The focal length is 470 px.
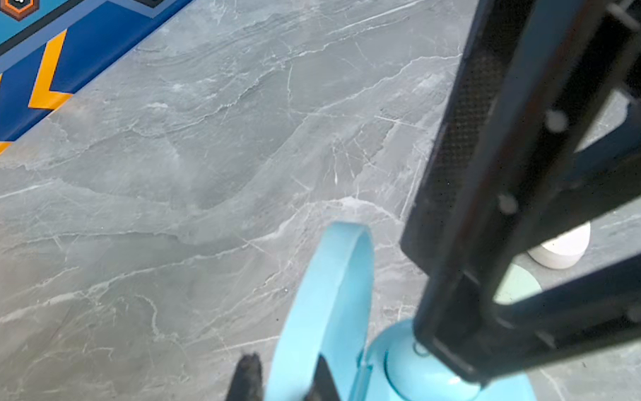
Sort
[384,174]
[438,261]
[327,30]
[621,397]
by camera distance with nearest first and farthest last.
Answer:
[438,261], [621,397], [384,174], [327,30]

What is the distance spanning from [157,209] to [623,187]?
1.216ft

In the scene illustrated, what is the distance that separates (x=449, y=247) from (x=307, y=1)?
0.560m

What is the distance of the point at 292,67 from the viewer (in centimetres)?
51.7

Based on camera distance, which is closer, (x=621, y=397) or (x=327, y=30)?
(x=621, y=397)

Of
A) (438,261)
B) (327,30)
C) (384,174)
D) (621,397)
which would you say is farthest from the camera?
(327,30)

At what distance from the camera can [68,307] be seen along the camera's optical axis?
37.1 centimetres

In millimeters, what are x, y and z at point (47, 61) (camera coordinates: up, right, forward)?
(144, -307, 493)

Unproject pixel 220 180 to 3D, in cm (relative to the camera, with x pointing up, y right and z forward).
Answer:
(1.9, -9.3, 43.4)

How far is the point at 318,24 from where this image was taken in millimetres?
561

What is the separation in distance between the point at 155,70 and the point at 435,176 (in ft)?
1.589

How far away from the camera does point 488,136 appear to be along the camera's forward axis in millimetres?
80

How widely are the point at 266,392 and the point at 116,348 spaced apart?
1.006 feet

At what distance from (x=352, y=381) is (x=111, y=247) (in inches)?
13.11

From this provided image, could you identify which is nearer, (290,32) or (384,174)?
(384,174)

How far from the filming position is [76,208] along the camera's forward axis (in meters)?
0.422

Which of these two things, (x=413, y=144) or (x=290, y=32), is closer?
(x=413, y=144)

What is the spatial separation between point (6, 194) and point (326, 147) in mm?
306

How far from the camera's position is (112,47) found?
0.560 m

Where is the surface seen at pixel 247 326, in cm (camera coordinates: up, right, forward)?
(-8.1, -5.5, 35.9)

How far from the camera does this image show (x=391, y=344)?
129 millimetres

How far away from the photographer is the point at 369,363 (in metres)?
0.126

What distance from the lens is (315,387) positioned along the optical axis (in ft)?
0.290
